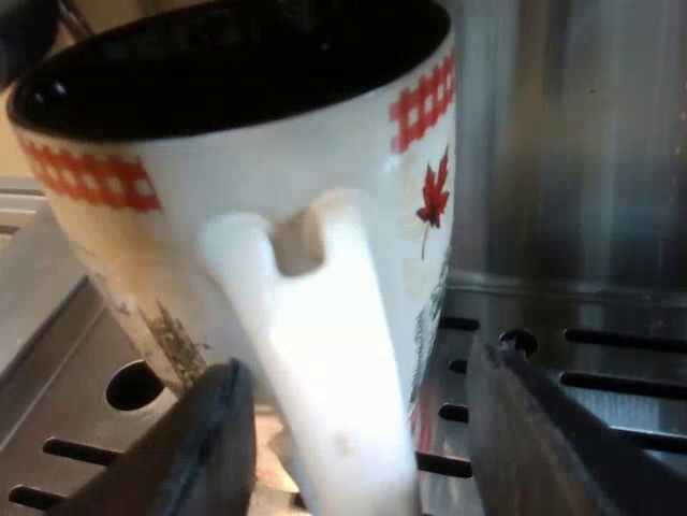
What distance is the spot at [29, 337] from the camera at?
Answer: I'd estimate 10.6 inches.
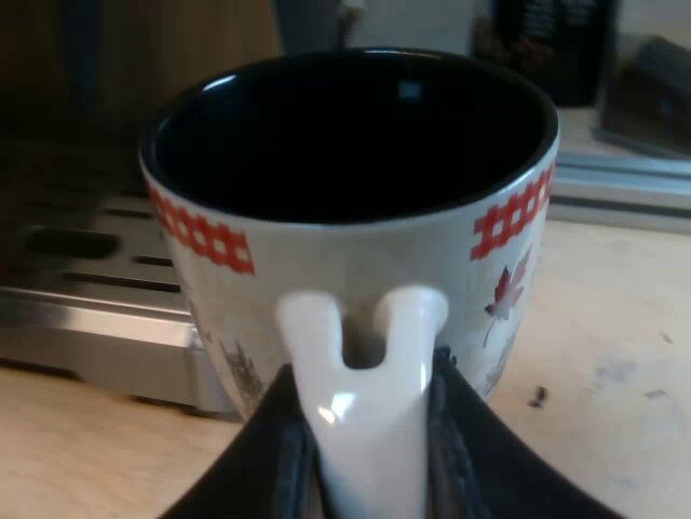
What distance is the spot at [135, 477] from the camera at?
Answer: I'd estimate 12.8 inches.
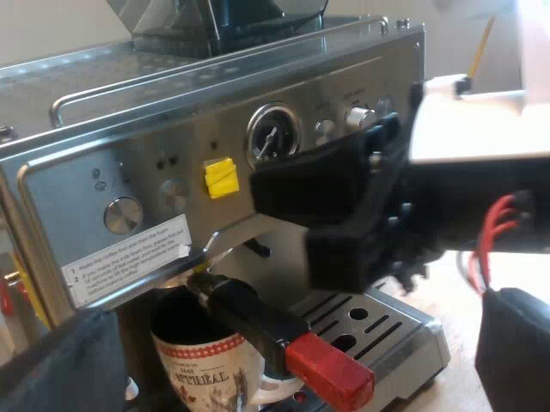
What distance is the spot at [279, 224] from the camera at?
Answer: I'd estimate 13.8 inches.
